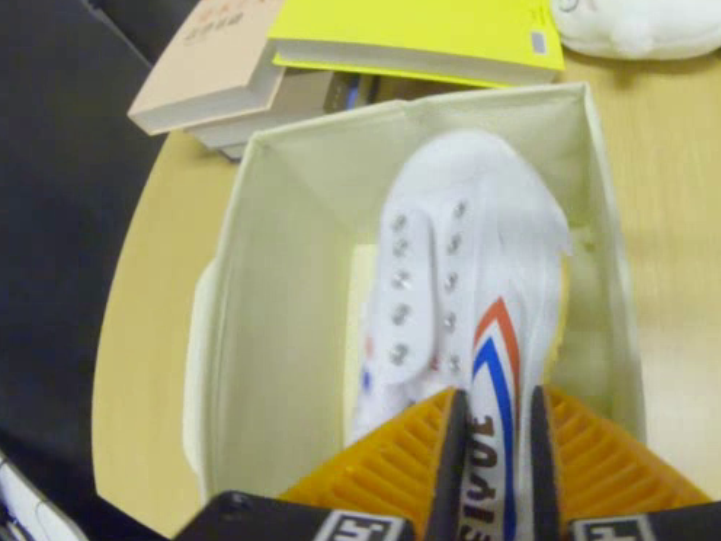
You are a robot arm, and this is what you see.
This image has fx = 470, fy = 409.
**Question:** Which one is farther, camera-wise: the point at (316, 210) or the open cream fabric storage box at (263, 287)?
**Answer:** point at (316, 210)

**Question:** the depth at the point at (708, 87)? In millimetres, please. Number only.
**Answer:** 281

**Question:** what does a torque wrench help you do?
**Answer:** it lets you tighten a bolt or nut to a specific torque.

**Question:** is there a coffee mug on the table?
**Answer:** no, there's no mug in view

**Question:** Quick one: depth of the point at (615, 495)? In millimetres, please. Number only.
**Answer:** 73

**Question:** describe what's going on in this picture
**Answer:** a gripper with orange ribbed fingers is at a white sneaker with red and blue stripes in an open cream bin, with some books behind it on a wooden table.

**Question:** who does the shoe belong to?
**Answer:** i can't tell who owns it from a photo.

